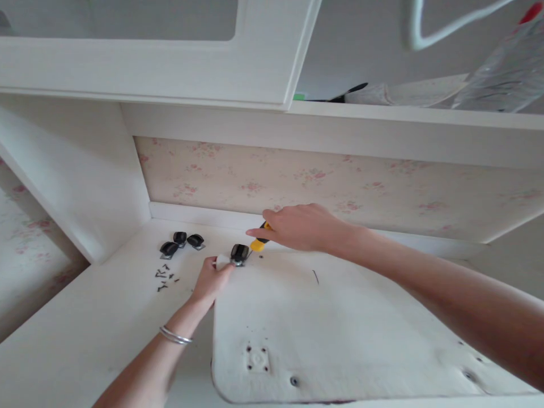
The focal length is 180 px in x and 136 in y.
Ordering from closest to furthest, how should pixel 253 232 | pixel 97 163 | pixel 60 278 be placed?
1. pixel 253 232
2. pixel 97 163
3. pixel 60 278

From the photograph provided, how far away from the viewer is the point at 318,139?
1.660ft

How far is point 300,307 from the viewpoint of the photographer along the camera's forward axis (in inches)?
14.53

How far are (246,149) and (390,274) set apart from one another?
46.3 cm

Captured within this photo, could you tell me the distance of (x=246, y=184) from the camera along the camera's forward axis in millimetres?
590

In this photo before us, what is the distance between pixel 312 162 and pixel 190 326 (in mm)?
573

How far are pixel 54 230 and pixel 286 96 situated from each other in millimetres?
638

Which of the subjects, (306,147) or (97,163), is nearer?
(97,163)

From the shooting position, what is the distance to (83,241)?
0.34m

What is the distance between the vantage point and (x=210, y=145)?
0.48 meters

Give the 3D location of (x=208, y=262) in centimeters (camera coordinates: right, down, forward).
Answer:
(-15.2, 18.6, 39.5)

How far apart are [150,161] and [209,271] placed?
0.49m

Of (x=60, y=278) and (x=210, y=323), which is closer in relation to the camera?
(x=210, y=323)

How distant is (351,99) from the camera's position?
0.31 meters

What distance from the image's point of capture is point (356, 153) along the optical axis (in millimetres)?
542

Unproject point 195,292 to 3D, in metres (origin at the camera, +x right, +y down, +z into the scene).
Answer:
(-0.147, 0.227, 0.314)

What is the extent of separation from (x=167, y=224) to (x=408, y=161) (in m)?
0.79

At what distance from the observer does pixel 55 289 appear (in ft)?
1.19

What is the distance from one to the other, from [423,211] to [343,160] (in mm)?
385

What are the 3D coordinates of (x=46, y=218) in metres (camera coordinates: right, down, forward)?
(-0.550, 0.048, 0.310)

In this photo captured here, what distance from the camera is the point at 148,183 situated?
22.42 inches

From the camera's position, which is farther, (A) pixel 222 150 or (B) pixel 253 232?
(A) pixel 222 150

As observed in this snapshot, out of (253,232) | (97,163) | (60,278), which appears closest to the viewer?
(253,232)
